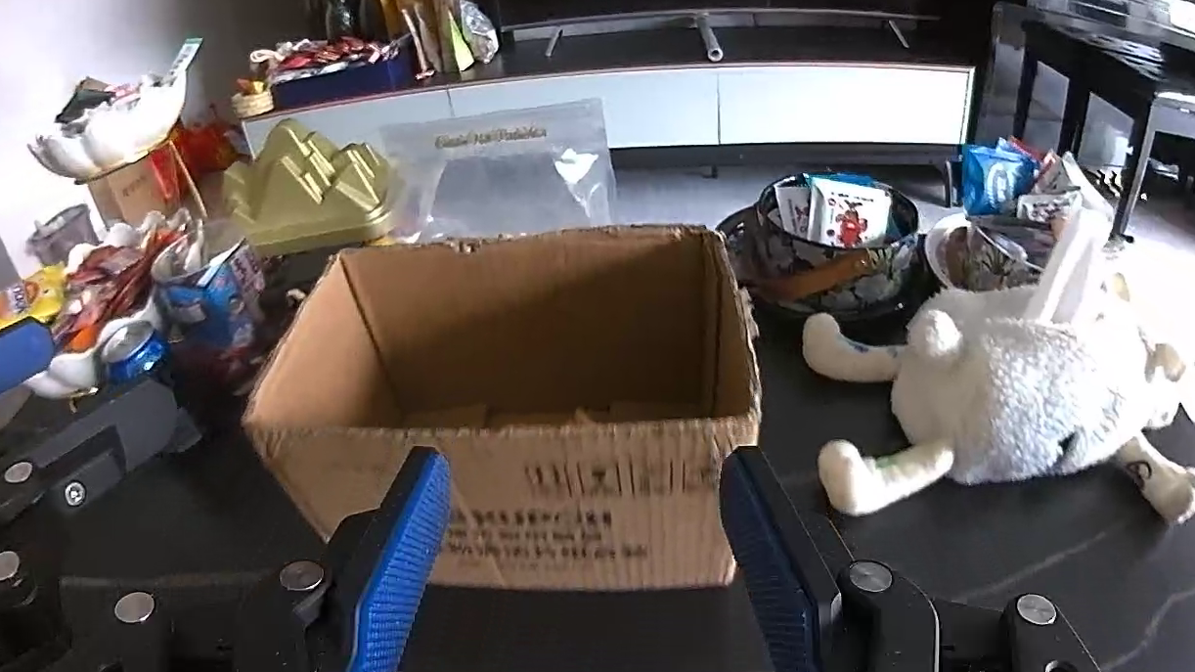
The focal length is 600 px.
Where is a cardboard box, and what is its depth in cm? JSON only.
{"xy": [584, 380], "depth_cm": 41.1}
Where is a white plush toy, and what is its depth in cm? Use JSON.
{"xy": [1045, 380], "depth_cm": 28.4}
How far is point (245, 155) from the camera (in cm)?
245.6
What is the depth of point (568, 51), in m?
1.455
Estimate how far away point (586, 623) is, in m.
0.302
